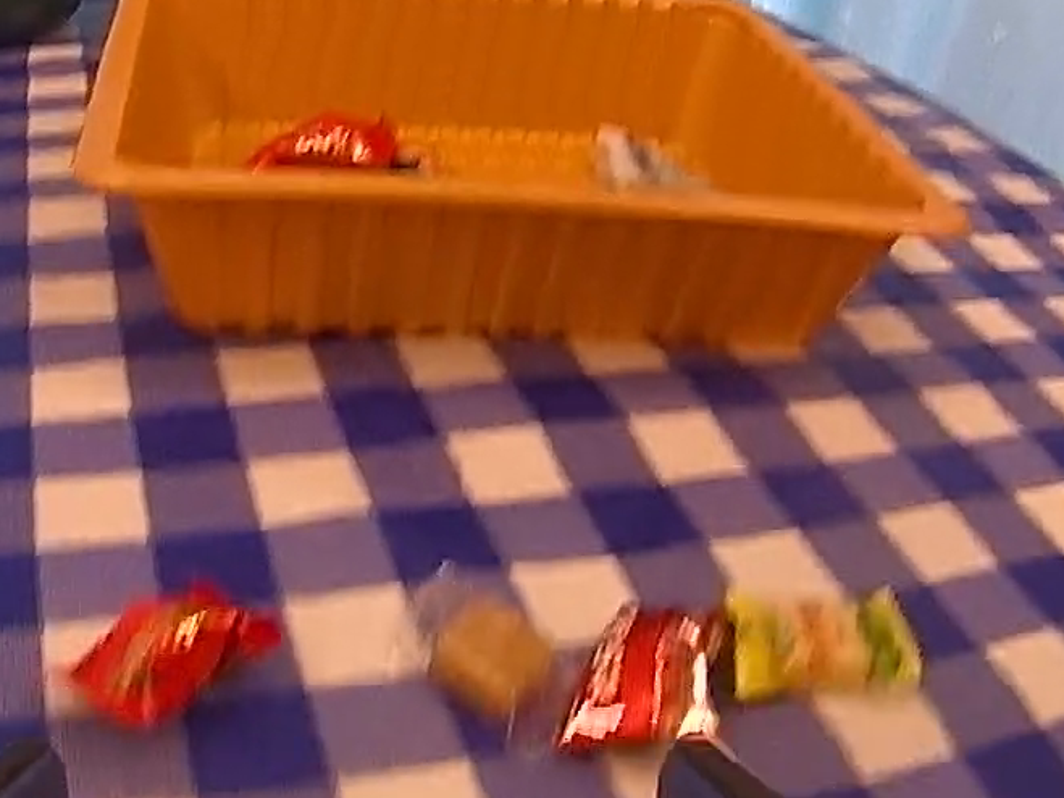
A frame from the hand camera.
If this photo were printed on clear film and viewed from the back, would the red bar be on the right or left of the red candy at pixel [168, 653]?
a: right
b: left

b

Would swinging the camera left bring the red candy at pixel [168, 653] closer to the middle of the image?
a: yes
b: no

a

If the arm slides the red bar to the right in the image, does that move it away from or toward the yellow-green packet at pixel [816, 646]?
a: toward
b: away from

a

To move the yellow-green packet at pixel [816, 646] to the centre of the picture, should it be slid right or left?
a: left
b: right

a

